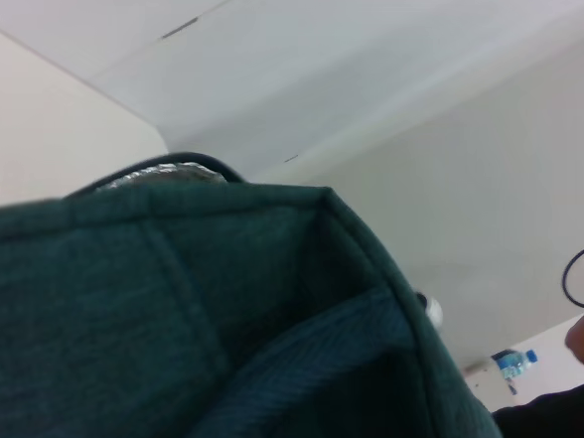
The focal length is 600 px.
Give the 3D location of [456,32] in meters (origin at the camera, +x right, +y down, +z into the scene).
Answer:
(0.293, -0.333, 1.090)

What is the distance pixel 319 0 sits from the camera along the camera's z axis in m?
0.747

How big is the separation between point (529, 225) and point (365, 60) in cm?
95.4

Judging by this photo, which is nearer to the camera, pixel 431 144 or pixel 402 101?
pixel 402 101

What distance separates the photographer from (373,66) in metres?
1.067

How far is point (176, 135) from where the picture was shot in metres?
0.967

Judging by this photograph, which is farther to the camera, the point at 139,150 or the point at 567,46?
the point at 567,46

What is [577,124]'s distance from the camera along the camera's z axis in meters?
1.719

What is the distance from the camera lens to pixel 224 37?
73.2 centimetres

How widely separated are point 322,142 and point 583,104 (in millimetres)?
816

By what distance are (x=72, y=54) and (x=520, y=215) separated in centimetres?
142.5

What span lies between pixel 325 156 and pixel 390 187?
0.267m

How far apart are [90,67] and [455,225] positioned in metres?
1.291

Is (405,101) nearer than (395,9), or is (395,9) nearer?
(395,9)

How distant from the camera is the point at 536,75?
5.626 ft

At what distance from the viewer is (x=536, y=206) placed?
1.735 meters

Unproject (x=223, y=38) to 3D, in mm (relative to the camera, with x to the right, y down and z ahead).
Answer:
(-82, -218, 734)

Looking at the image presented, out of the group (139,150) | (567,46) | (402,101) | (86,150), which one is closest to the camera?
(86,150)

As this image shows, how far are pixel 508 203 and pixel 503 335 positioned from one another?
0.384 metres

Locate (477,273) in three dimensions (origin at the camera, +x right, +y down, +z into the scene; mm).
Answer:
(534, 158, 1750)

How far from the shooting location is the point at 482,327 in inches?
69.36

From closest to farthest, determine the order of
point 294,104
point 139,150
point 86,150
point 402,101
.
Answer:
point 86,150, point 139,150, point 294,104, point 402,101

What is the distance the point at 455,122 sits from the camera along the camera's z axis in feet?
5.676
